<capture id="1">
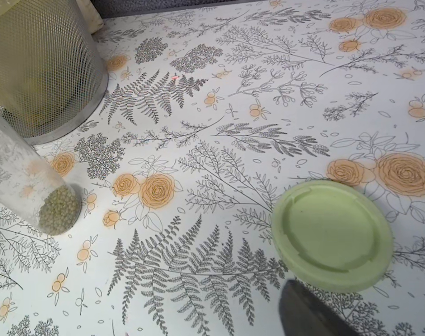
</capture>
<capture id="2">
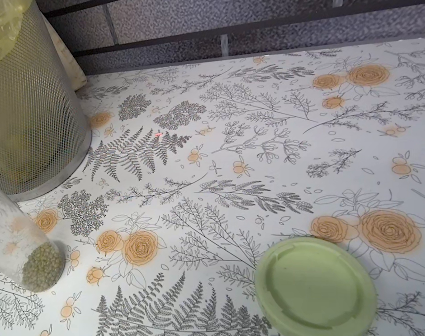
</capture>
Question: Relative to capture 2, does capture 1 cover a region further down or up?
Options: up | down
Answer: down

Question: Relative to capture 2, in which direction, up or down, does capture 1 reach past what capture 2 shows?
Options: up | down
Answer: down

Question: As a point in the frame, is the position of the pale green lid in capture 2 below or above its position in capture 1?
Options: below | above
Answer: below

